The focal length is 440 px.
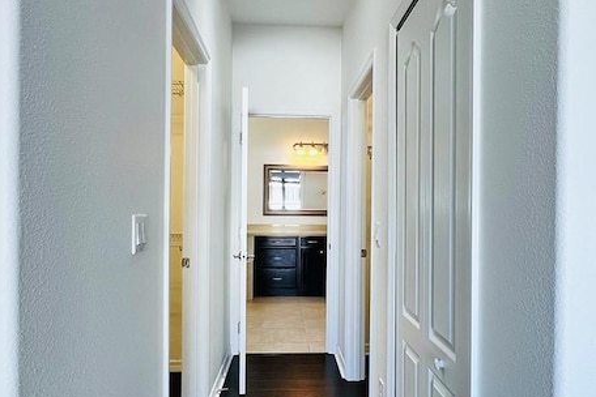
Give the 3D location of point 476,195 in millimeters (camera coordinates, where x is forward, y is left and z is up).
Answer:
(1073, -440, 7)

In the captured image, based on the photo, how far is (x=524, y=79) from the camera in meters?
0.88

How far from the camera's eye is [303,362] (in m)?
3.51

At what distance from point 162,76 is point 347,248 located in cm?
212

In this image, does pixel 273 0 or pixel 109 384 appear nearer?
pixel 109 384

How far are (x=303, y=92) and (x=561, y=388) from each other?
319 cm

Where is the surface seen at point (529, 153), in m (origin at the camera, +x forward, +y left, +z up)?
(0.85, -0.45, 0.09)

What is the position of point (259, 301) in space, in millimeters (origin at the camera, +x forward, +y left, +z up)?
(5658, 499, -1336)

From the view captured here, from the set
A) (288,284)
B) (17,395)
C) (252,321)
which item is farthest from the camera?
(288,284)

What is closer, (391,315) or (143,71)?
(143,71)

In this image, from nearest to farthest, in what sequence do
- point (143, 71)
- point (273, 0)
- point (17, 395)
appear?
point (17, 395) < point (143, 71) < point (273, 0)

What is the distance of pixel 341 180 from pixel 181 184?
4.08ft

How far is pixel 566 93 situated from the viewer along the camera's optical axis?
0.76m

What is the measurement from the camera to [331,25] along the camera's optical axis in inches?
144

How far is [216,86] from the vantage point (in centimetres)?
279

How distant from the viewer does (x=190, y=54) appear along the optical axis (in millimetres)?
2296

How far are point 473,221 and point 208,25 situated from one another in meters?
2.01

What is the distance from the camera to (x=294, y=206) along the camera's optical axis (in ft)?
20.7

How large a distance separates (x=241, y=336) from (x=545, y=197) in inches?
89.2

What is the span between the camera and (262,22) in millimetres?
3630

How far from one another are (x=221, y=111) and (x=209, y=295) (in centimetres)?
126

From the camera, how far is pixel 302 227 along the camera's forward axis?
19.8ft

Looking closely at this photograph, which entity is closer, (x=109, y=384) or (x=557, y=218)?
(x=557, y=218)
